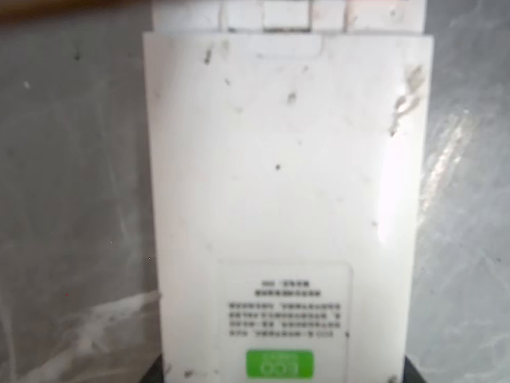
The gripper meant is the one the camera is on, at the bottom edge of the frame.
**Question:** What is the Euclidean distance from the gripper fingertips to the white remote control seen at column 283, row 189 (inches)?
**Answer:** Approx. 2.1 inches.

